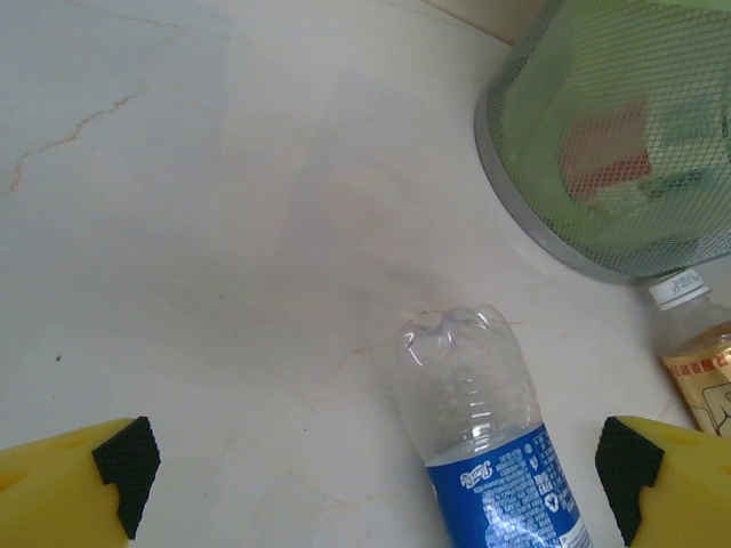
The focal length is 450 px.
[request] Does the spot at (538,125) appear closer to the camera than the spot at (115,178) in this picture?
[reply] nope
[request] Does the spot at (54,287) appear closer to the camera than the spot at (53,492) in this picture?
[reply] nope
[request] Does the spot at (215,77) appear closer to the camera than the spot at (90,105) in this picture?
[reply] nope
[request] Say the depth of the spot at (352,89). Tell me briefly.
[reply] Roughly 12.6 inches.
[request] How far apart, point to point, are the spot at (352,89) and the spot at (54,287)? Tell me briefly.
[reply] Around 8.8 inches, point to point.
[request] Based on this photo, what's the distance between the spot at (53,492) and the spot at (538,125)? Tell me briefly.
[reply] I get 11.8 inches.
